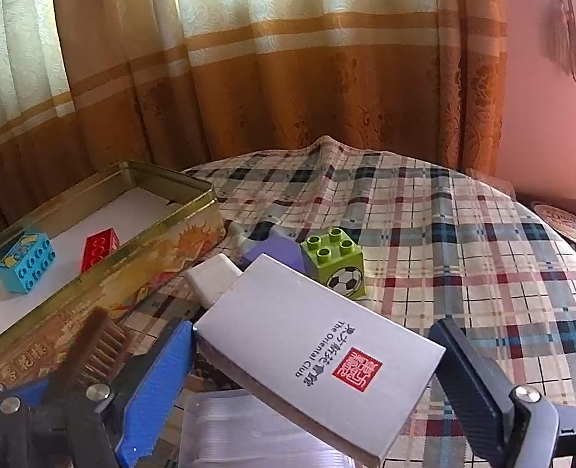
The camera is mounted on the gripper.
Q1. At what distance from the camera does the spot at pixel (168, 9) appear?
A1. around 58.1 cm

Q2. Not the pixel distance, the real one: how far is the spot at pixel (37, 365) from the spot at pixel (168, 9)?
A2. around 69.5 cm

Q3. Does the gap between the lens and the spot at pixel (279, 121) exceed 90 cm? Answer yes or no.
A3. no

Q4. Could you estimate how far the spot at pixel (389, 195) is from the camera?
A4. around 32.3 cm

